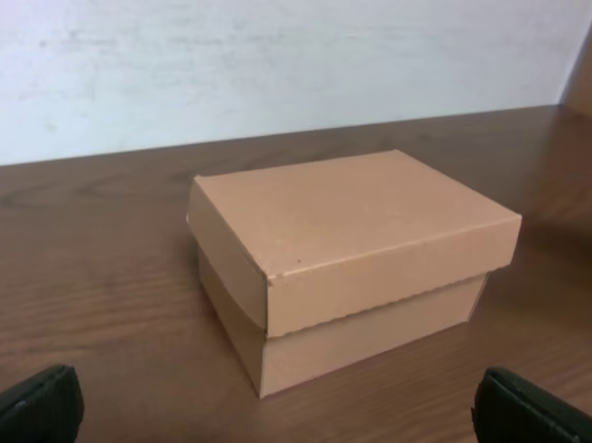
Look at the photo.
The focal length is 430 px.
I want to know the distance between the gripper fingertips and the box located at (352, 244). I need it in cm. Just the number.
16.9
